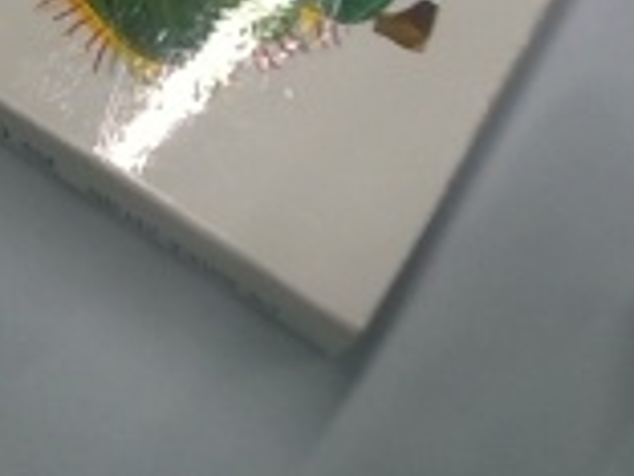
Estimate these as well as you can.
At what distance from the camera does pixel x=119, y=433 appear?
3.9 inches
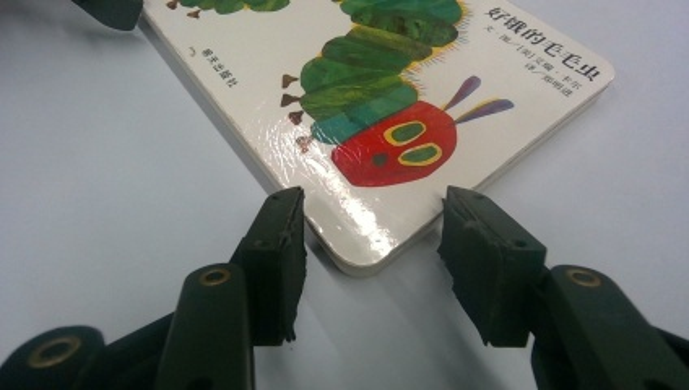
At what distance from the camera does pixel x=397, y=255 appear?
3.9 inches
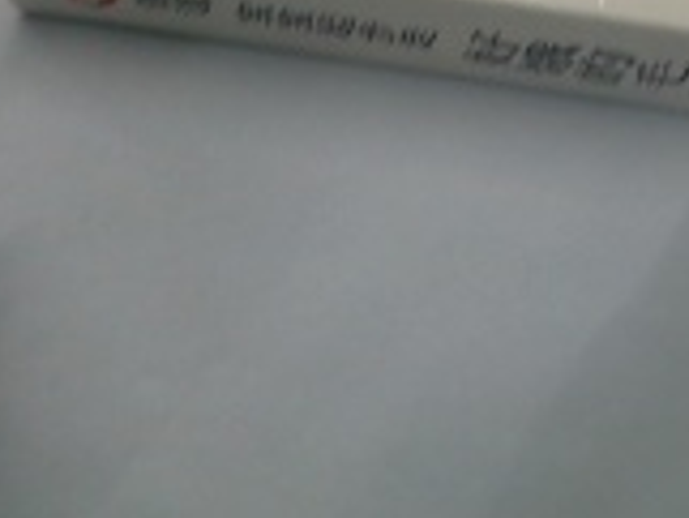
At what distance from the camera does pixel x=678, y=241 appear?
4.8 inches
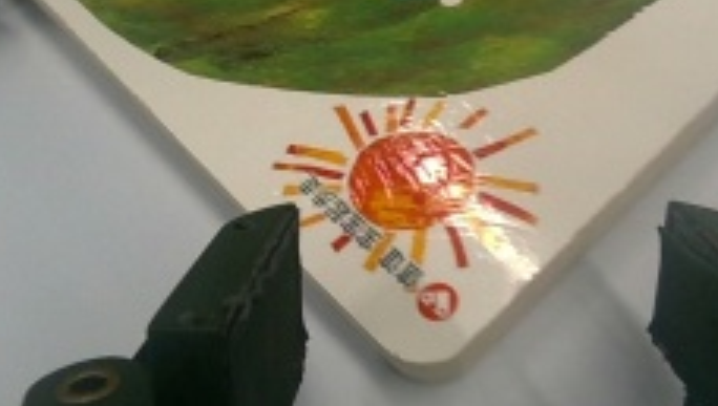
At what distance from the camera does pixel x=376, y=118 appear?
5.4 inches
